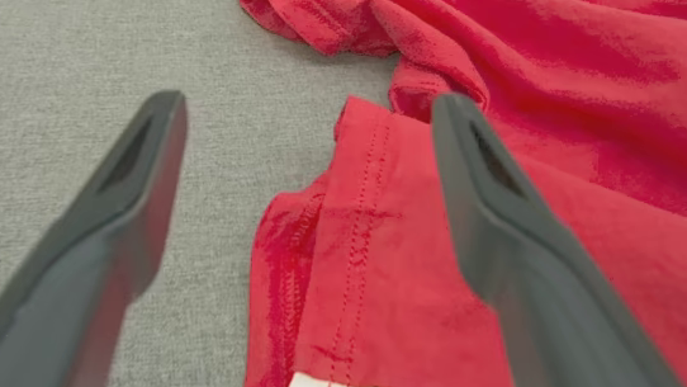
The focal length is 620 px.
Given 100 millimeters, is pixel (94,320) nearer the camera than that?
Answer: yep
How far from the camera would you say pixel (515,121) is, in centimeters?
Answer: roughly 26.6 centimeters
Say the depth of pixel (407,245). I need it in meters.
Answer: roughly 0.206 meters
